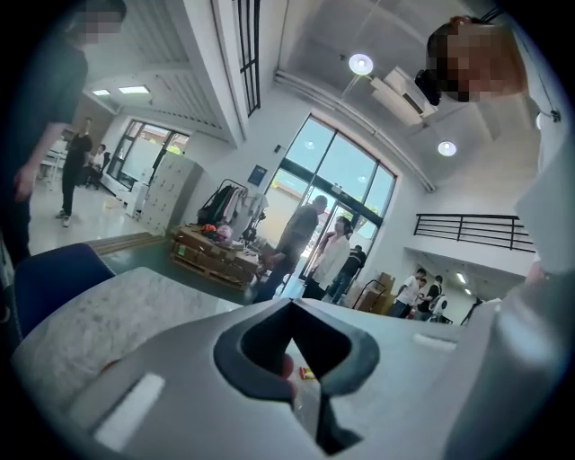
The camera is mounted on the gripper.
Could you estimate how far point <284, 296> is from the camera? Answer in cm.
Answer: In this image, the depth of point <284, 296> is roughly 230.9 cm.
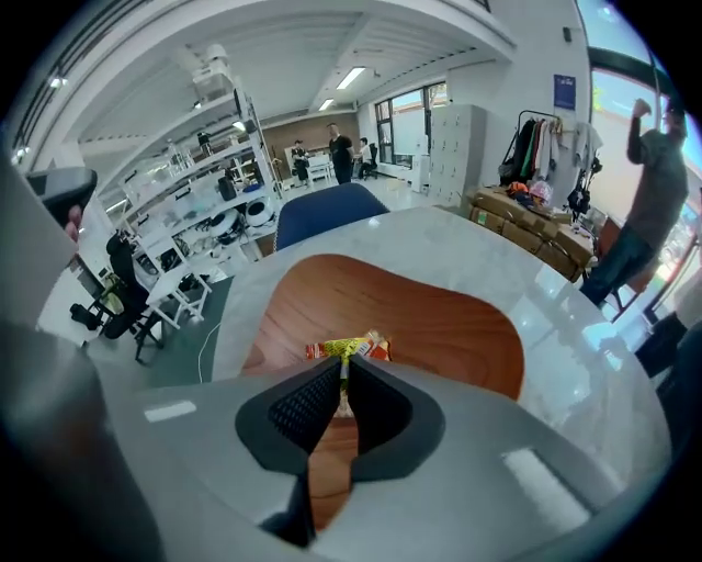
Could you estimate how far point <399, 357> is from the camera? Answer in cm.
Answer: In this image, the depth of point <399, 357> is roughly 20.1 cm.
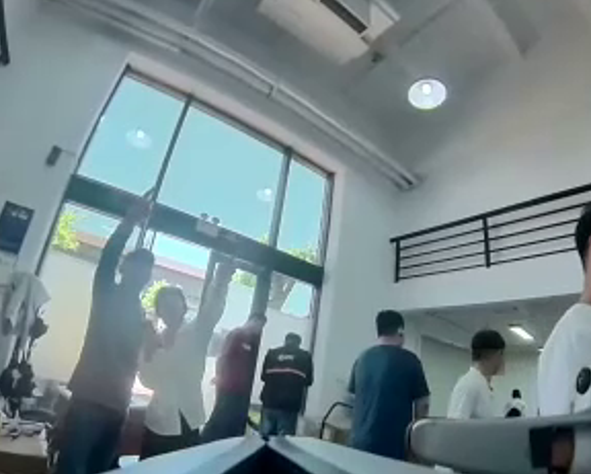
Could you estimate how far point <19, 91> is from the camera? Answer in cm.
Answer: In this image, the depth of point <19, 91> is roughly 238.0 cm.
